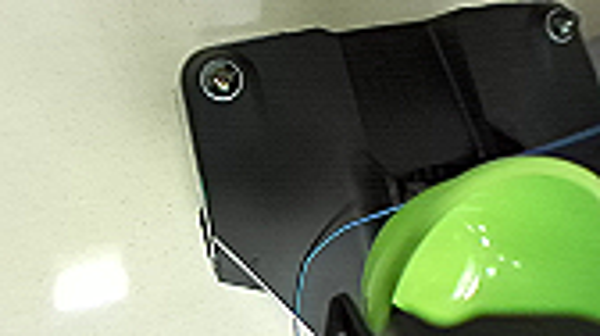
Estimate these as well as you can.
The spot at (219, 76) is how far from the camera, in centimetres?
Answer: 41.7 centimeters
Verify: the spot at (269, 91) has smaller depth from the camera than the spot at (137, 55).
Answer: yep
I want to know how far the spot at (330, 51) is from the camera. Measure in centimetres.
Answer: 44.8 centimeters
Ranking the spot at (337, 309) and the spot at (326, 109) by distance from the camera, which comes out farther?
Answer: the spot at (326, 109)
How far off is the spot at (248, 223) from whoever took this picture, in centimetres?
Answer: 40.1 centimeters
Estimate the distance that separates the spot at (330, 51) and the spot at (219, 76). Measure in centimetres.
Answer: 15.5 centimeters
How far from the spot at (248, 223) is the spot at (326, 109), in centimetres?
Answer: 18.1 centimeters
